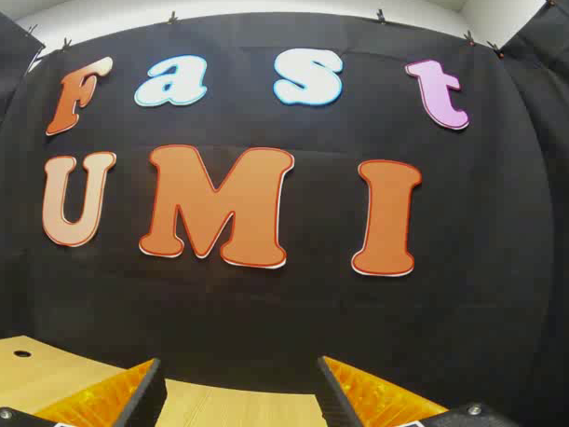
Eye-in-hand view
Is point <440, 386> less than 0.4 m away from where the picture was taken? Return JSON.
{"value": false}
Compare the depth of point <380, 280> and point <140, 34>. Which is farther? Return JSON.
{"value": "point <140, 34>"}
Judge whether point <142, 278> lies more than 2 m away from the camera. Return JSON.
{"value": false}
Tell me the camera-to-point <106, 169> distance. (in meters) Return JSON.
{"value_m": 0.712}
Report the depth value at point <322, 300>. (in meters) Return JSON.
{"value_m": 0.634}
